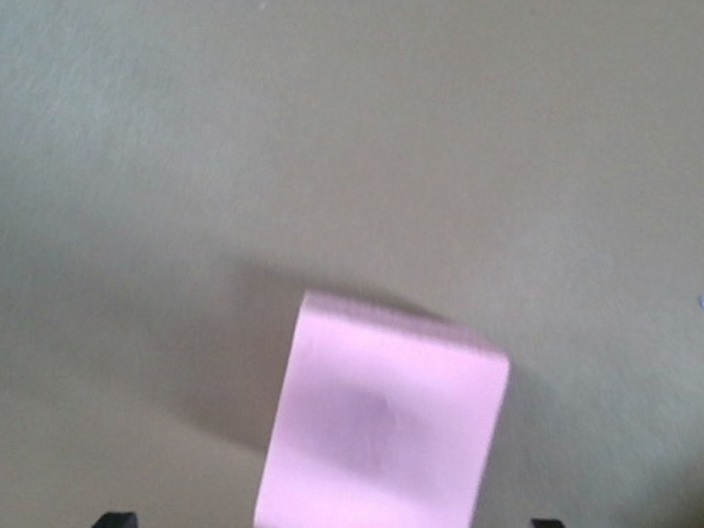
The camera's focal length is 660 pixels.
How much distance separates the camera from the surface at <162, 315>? about 9.2 in
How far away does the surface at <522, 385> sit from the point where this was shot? about 9.5 in
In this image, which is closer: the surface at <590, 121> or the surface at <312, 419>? the surface at <312, 419>
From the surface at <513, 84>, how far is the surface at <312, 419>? about 5.5 in
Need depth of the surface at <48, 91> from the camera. about 9.1 in
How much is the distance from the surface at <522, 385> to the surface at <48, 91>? about 7.7 in
